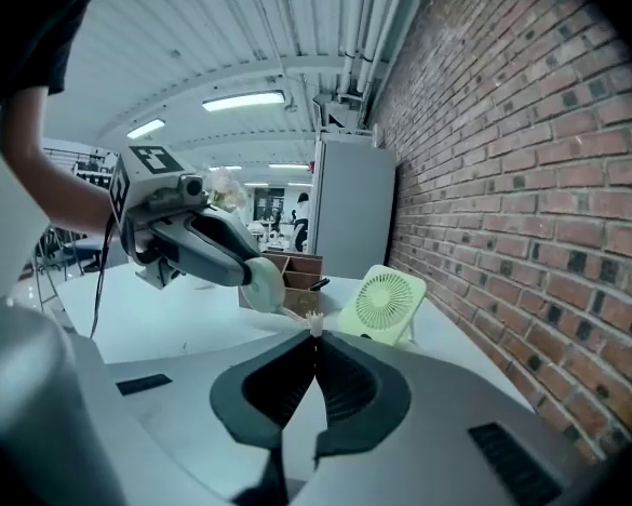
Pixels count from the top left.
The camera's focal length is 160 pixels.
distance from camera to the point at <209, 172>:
39 centimetres
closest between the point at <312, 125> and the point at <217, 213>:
the point at <217, 213>
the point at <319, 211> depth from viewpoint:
107 centimetres
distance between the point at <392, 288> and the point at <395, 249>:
89 centimetres
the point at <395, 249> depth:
108 centimetres
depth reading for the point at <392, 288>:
29 centimetres
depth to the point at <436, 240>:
64 centimetres
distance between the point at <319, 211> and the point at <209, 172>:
76 centimetres
